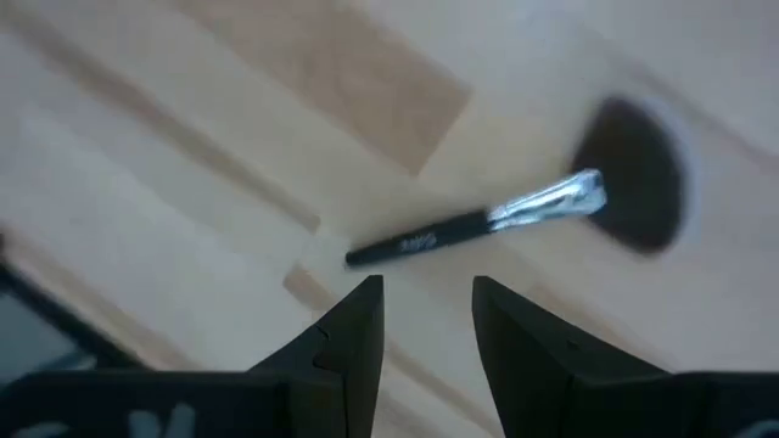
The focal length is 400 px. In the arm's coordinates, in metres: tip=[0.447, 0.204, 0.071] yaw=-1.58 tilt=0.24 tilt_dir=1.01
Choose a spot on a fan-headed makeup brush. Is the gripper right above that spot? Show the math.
Fan-headed makeup brush: at (487, 226)
Spot straight below the gripper: (446, 230)
Error right in the picture ≈ 0.017 m
Error up in the picture ≈ 0.002 m
Picture right, in the arm's axes = (cos(yaw), sin(yaw)) = (cos(-1.58), sin(-1.58)) = (-0.009, -1.000)
Picture up, in the arm's axes = (-sin(yaw), cos(yaw)) = (1.000, -0.009)
Move = error right × picture right + error up × picture up = 0.017 × (-0.009, -1.000) + 0.002 × (1.000, -0.009) = (0.002, -0.017) m
New position = tip + move = (0.447, 0.204) + (0.002, -0.017) = (0.449, 0.187) m
Length of the move = √(0.002² + (-0.017)²) = 0.017 m
Lined up (within 0.02 m)? 0.017 < 0.02, so yes
